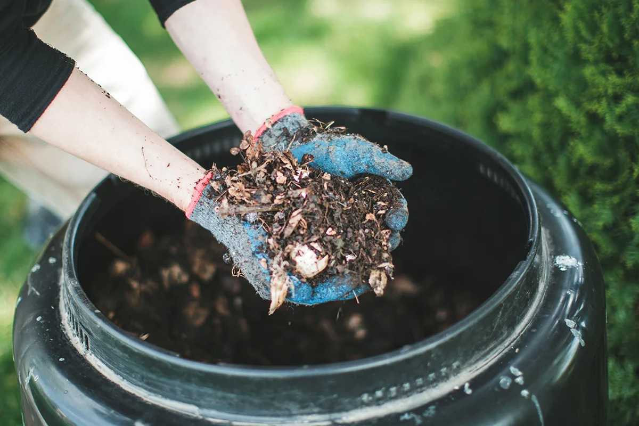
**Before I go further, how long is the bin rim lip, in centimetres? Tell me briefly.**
Best guess, 43.0 centimetres.

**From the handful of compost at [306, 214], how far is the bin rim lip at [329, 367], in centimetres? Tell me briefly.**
Roughly 18.9 centimetres in a straight line.

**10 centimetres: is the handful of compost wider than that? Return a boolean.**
True

